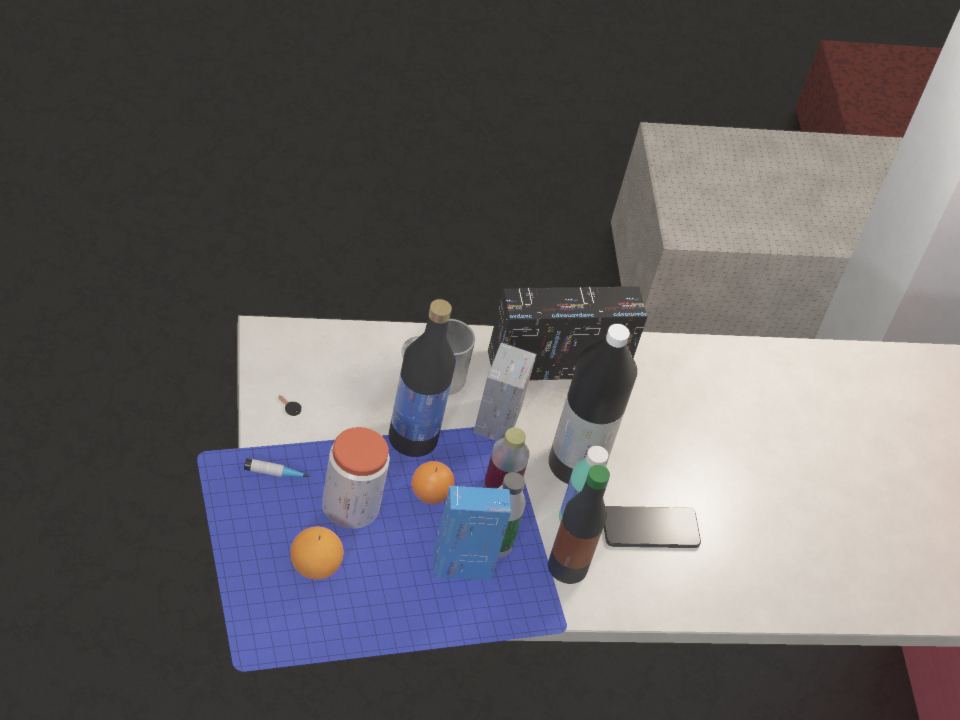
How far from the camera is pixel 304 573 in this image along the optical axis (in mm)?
2794

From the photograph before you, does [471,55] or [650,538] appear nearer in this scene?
[650,538]

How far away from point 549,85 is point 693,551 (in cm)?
203.7

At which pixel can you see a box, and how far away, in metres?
(564, 323), 3.026 metres

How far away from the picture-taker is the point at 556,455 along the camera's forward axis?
2.987 meters

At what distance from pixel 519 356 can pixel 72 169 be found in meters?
1.721

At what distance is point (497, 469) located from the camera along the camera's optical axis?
114.57 inches

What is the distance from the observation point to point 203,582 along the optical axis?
3.729 m

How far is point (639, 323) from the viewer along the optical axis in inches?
120.26

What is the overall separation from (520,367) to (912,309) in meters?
1.016

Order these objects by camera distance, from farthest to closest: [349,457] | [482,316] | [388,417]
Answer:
[482,316]
[388,417]
[349,457]

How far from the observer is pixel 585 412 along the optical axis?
9.439 ft

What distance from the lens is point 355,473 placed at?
2789 millimetres

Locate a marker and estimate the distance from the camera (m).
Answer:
(271, 469), 2.919 m

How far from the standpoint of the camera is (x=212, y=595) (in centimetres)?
371.4

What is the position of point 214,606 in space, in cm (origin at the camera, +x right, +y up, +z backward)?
(-49.3, -45.8, -370.0)

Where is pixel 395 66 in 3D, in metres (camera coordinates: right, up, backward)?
(-0.200, 0.696, -4.721)

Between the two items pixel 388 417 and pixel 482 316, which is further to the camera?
pixel 482 316

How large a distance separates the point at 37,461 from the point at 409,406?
1.208m
